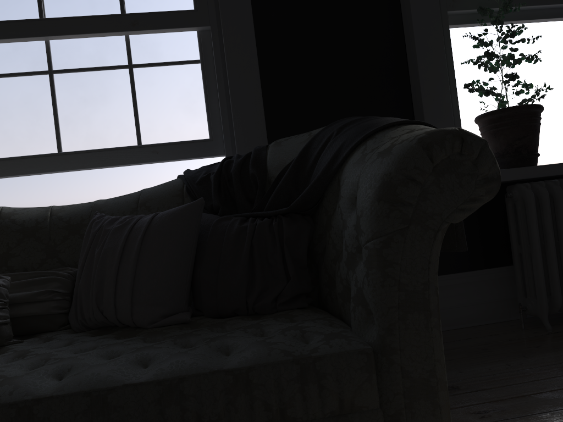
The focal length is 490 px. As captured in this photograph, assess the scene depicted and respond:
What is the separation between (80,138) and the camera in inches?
106

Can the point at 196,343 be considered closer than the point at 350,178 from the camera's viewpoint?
Yes

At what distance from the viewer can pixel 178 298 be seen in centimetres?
170

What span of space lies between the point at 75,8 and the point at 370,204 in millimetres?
2236

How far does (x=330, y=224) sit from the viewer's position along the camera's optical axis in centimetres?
167

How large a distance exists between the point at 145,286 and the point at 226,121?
133cm

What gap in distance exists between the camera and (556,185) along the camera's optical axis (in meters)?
2.70

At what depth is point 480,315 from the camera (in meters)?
2.96

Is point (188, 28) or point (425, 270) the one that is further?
point (188, 28)

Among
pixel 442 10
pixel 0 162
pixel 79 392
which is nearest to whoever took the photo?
pixel 79 392

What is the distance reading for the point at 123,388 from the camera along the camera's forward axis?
44.9 inches

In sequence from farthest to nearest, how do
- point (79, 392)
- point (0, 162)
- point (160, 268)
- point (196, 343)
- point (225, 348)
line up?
point (0, 162), point (160, 268), point (196, 343), point (225, 348), point (79, 392)

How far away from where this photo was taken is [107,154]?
2.69 meters

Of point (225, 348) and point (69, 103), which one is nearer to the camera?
point (225, 348)

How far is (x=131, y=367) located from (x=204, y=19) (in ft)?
6.94

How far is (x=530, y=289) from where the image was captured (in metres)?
2.75

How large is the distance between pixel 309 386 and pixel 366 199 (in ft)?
1.63

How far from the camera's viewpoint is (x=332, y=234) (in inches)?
64.6

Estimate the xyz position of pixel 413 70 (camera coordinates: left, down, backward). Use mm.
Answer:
(-789, -900, -2920)

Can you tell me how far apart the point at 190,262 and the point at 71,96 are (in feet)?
4.94

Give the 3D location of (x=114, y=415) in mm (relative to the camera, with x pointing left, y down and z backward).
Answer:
(384, 446, -1118)

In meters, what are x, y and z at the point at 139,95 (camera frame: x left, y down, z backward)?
(0.80, -0.70, -2.74)

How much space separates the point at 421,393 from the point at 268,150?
1242 millimetres
